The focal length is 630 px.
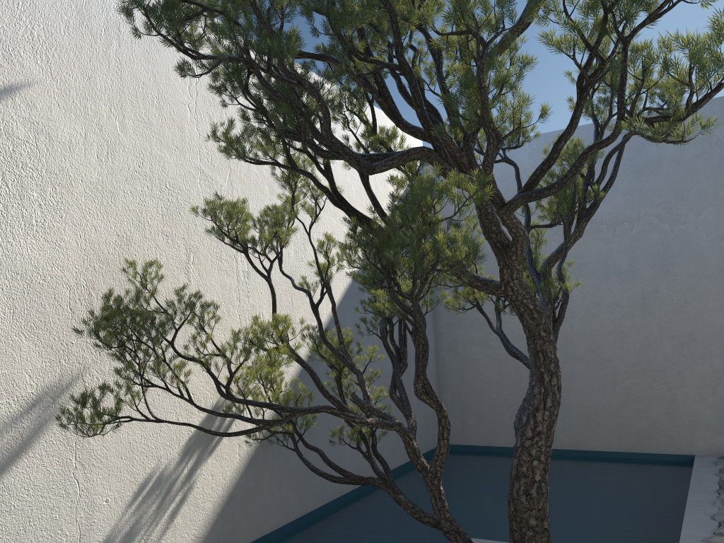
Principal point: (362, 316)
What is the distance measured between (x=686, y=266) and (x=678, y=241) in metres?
0.20

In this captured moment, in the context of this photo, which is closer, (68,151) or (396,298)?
(396,298)

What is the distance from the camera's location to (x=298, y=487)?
3979mm

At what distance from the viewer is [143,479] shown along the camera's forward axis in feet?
9.67

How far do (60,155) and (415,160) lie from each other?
154 cm

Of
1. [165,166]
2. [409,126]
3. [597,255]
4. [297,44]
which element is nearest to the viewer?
[297,44]

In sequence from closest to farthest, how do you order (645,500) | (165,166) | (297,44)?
(297,44), (165,166), (645,500)

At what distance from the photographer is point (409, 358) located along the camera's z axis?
18.0ft

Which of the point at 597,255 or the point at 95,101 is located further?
the point at 597,255

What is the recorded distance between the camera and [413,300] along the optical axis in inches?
87.9

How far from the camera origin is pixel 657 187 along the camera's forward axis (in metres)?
5.00

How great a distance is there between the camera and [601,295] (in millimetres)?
5239

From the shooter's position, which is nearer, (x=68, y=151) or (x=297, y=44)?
(x=297, y=44)

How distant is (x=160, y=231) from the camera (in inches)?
123

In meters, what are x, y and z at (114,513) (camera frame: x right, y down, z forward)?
(-1.11, 0.88, 2.80)

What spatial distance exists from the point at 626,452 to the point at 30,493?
175 inches

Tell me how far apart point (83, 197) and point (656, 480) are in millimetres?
4102

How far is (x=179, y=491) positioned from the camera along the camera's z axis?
10.3ft

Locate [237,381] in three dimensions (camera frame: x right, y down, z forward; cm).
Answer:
(-64, 33, 320)

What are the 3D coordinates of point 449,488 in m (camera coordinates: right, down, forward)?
(0.64, 1.26, 4.60)

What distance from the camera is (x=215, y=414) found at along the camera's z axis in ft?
8.54

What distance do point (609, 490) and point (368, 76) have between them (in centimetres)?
323

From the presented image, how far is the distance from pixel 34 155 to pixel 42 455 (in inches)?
48.2
